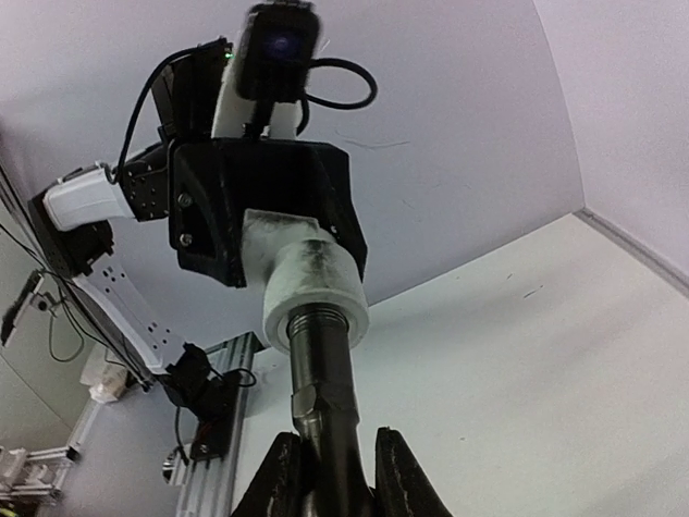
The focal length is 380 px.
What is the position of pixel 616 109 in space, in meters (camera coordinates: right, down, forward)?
(0.419, -0.228, 0.440)

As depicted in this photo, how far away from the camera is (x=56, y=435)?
142.2cm

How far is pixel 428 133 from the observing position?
593 millimetres

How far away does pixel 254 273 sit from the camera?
0.14m

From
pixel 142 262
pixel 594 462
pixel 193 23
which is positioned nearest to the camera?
pixel 594 462

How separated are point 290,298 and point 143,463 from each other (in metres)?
0.69

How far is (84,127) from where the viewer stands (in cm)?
53.6

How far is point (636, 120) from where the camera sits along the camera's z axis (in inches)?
15.99

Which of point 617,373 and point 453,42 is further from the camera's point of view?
point 453,42

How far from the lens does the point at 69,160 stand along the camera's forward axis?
558mm

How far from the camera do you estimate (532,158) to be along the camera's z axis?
61.8 centimetres

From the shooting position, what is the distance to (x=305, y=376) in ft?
0.35

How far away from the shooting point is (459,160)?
616 millimetres

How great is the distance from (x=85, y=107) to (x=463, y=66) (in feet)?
2.16

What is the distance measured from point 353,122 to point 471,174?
22.8 centimetres

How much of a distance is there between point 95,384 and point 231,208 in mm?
903

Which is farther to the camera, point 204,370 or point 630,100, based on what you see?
point 204,370

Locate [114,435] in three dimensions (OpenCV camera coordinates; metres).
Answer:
(-0.516, 0.401, 0.671)

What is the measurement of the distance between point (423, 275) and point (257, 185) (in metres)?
0.56

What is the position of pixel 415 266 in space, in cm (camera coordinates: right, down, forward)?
(13.4, 1.4, 70.1)

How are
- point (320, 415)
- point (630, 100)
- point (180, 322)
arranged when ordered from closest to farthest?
point (320, 415)
point (630, 100)
point (180, 322)

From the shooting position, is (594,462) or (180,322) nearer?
(594,462)

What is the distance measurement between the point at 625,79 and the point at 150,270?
88.5 cm
